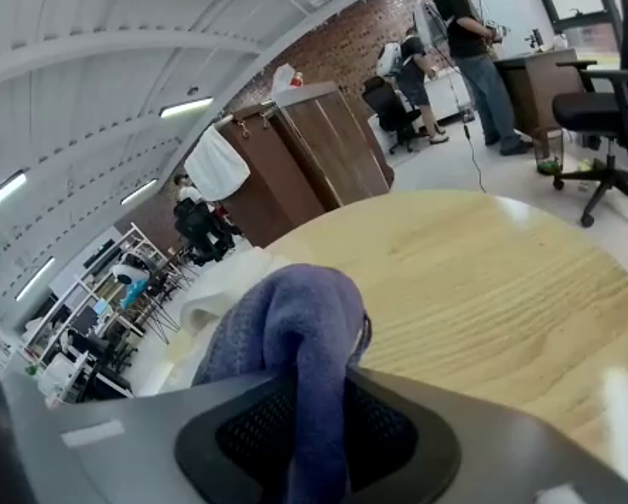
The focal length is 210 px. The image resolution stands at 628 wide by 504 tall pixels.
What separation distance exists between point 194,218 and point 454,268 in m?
2.825

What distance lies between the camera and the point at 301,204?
91.6 cm

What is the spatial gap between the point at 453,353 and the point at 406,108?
12.051ft

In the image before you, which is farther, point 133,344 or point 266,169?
point 133,344

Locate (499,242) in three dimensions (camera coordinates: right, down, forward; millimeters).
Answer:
(143, -9, 132)

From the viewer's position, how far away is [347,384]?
0.293ft

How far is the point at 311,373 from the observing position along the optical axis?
0.298 ft

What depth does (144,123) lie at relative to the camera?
287.4 cm

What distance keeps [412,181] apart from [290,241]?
6.256 feet

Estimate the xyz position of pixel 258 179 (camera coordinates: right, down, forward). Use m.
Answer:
(-0.212, -0.276, 0.779)

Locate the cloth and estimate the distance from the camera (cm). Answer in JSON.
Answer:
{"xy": [296, 330], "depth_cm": 9.6}

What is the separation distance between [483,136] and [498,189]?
118.9 cm

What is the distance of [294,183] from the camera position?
0.899 metres

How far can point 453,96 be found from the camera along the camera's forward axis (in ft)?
7.408

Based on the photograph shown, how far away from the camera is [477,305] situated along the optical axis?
112mm

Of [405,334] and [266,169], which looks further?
[266,169]

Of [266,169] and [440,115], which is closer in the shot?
[266,169]

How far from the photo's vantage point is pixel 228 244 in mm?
2805
